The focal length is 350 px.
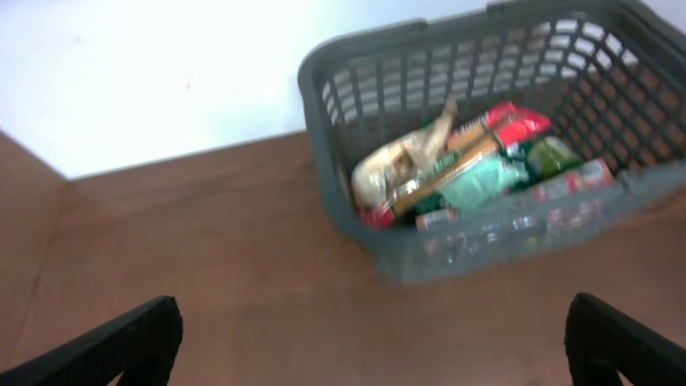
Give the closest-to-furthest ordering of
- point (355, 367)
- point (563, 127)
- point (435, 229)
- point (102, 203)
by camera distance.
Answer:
1. point (435, 229)
2. point (355, 367)
3. point (563, 127)
4. point (102, 203)

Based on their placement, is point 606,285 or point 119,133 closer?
point 606,285

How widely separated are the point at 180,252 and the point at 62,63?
14.28 inches

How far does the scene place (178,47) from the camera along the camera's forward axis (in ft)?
1.84

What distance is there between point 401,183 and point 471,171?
0.329ft

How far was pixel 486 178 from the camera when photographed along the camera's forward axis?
0.49 meters

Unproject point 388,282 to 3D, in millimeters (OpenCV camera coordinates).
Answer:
(70, 143, 560)

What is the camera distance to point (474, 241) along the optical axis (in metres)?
0.42

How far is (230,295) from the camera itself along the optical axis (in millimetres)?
579

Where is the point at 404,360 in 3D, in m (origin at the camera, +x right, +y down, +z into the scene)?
(0.086, 0.240, 0.497)

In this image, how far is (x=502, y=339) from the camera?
49.7cm

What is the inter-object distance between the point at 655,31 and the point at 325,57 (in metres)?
0.39

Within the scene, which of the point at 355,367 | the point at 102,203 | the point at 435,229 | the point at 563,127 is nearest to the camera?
the point at 435,229

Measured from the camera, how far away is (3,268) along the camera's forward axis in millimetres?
600

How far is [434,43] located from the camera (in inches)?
20.12

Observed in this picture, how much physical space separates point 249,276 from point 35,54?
0.49m

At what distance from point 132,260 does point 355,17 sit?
0.58 meters

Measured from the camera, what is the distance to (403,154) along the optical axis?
0.54 metres

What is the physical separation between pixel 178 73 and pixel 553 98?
2.108 ft

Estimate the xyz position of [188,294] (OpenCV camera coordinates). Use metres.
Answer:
(-0.267, 0.172, 0.589)

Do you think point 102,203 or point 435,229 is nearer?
point 435,229

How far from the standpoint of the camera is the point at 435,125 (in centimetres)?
54.1

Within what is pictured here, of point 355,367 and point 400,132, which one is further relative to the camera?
point 400,132
